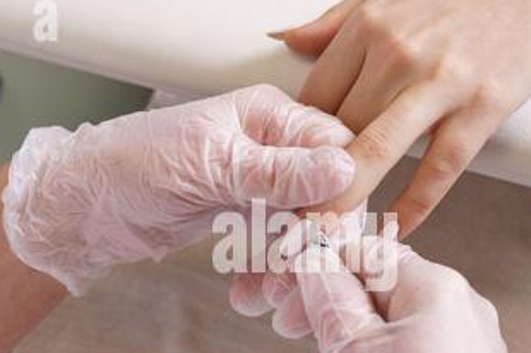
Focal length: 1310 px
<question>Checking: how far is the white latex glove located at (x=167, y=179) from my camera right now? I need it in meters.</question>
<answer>about 0.602 m</answer>
